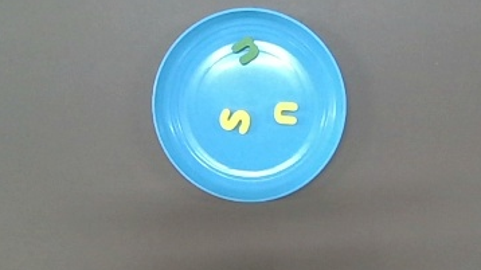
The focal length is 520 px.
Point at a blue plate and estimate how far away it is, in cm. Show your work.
Location: (247, 100)
Opposite edges: (152, 104), (345, 104)
Size in pixels = 345 - 152 = 193 px
Real size ≈ 19.8 cm
Depth = focal length * real size / size in pixels = 520 * 19.8 / 193 = 53.3 cm
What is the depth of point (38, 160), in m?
0.561
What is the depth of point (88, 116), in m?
0.555
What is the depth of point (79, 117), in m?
0.555
